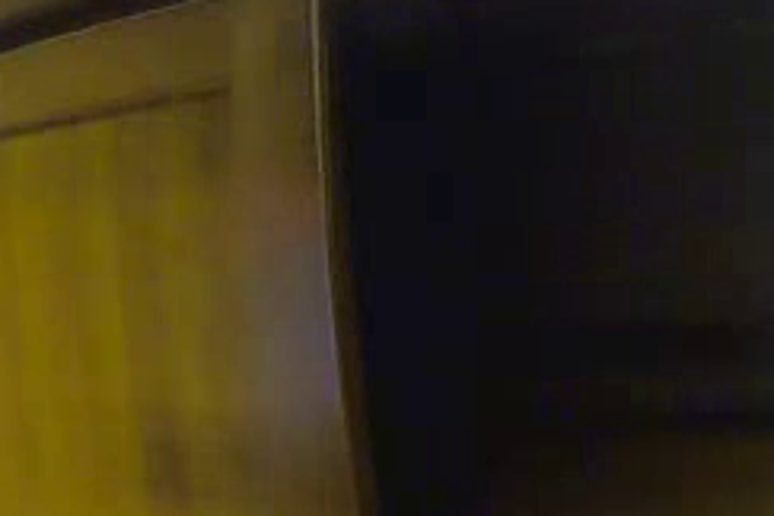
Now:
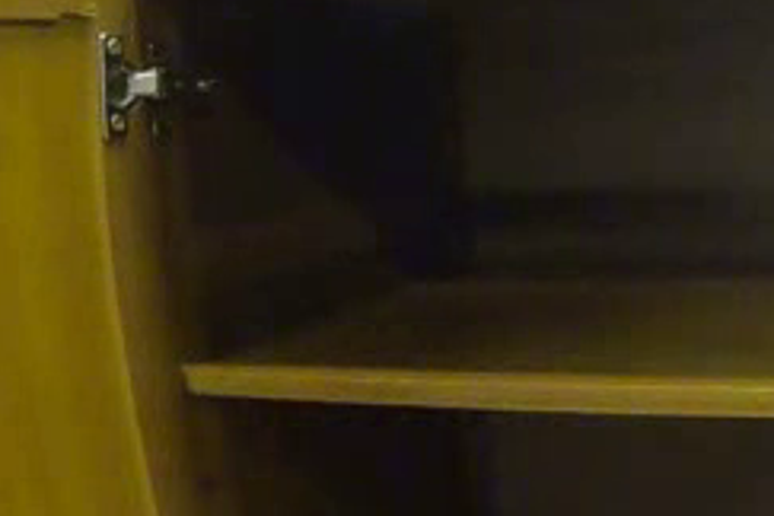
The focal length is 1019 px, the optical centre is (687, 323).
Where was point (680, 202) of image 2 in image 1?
[539, 339]
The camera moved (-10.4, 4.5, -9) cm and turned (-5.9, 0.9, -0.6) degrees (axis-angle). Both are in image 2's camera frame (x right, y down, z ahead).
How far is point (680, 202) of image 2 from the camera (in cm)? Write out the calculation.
Match in image 1: (539, 339)
Lens distortion: too large to triangulate
Estimated depth: about 76.4 cm
